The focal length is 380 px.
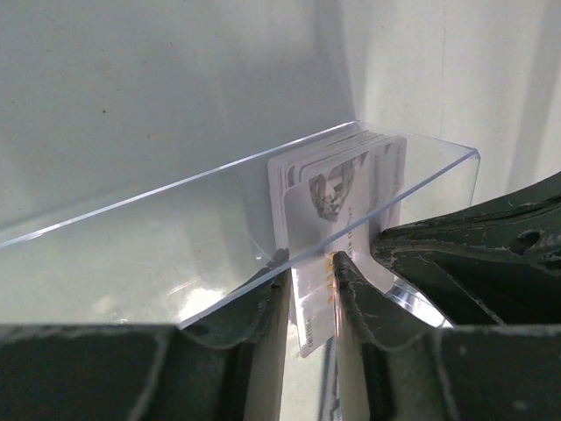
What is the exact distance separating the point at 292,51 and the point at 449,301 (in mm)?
118

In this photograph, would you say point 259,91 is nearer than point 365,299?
No

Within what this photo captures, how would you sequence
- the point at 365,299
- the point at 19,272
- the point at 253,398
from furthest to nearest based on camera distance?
the point at 19,272 → the point at 365,299 → the point at 253,398

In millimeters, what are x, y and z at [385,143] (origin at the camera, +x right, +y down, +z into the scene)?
(44, -28, 154)

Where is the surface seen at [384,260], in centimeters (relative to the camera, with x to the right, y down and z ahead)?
(4.7, 2.2, 16.7)

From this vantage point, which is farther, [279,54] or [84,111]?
[279,54]

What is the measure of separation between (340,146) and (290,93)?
3.0cm

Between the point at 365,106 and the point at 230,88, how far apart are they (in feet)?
0.251

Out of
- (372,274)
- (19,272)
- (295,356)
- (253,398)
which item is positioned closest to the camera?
(253,398)

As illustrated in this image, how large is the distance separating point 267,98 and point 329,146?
33 mm

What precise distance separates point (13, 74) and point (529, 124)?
38.9 centimetres

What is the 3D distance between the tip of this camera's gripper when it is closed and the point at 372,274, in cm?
4.7

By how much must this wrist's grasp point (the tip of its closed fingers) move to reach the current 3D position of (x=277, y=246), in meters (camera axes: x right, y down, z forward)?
(-0.013, -0.004, 0.011)

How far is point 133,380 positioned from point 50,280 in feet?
0.348

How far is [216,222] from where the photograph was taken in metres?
0.152

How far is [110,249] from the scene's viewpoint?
0.129 m

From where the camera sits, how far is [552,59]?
31.5cm

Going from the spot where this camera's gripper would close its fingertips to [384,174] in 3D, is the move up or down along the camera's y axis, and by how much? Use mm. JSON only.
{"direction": "up", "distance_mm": 35}

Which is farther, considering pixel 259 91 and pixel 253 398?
pixel 259 91

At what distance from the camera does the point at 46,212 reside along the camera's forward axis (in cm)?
11.3

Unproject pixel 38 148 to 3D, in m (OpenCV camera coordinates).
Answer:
(-0.064, -0.017, 0.107)

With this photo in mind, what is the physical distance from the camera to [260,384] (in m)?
0.067

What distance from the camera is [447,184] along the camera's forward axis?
0.887ft

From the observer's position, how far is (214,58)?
127 millimetres

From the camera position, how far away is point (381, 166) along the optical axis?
15.5cm

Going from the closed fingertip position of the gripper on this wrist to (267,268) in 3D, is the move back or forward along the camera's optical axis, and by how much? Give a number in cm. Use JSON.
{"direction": "back", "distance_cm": 2.6}

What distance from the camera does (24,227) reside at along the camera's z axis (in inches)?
4.39
